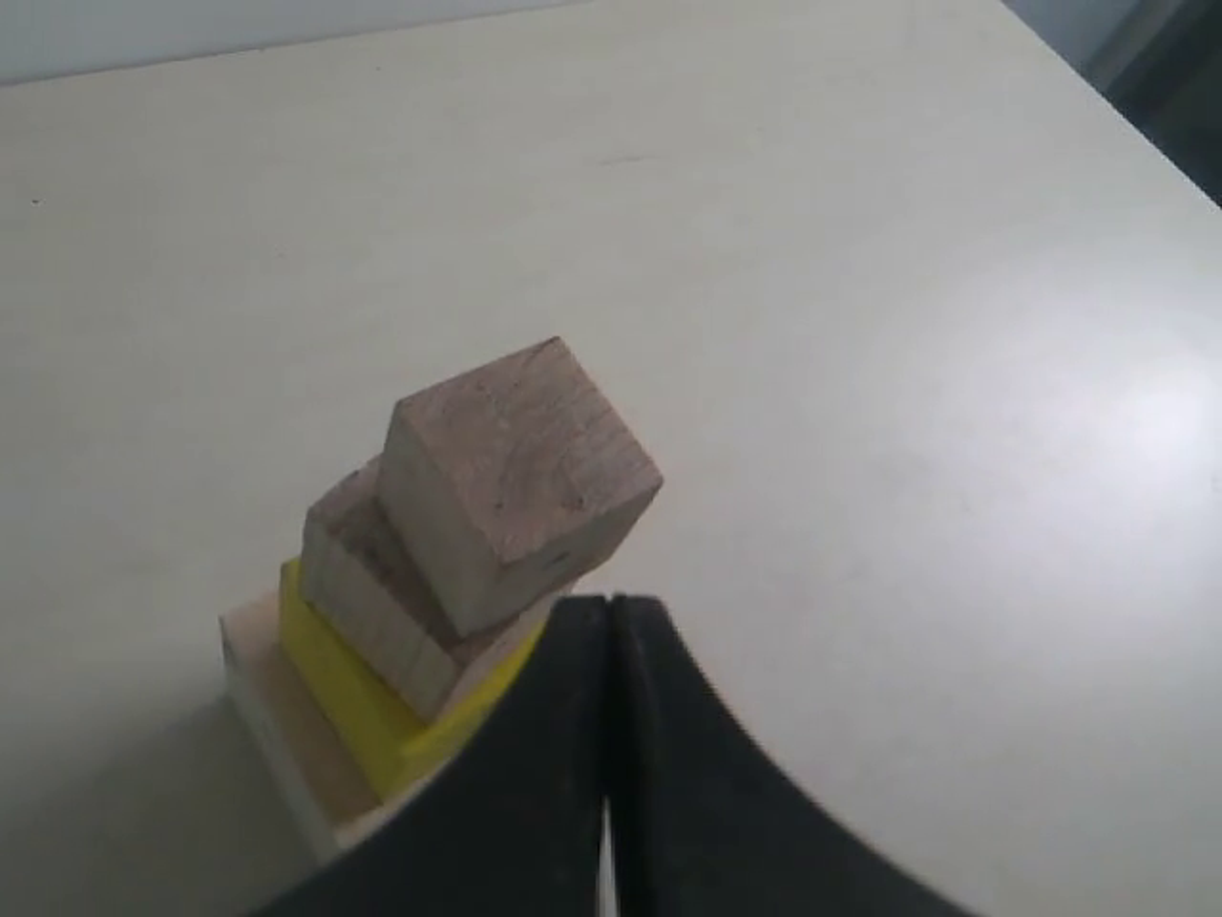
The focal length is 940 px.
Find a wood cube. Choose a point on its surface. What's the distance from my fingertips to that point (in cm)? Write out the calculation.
Where the fingertips would meet: at (621, 666), depth ≈ 12.0 cm
Wood cube: at (516, 482), depth ≈ 17.4 cm
Forward = object depth - fingertip depth = 17.4 - 12.0 = 5.4 cm
Right of the fingertips ≈ -1.9 cm
Down from the fingertips ≈ -2.0 cm
Distance = √(forward² + right² + down²) = √(5.4² + (-1.9)² + (-2.0)²) = 6.1 cm
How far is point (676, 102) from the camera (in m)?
0.630
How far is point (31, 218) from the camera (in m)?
0.441
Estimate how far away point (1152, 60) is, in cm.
148.0
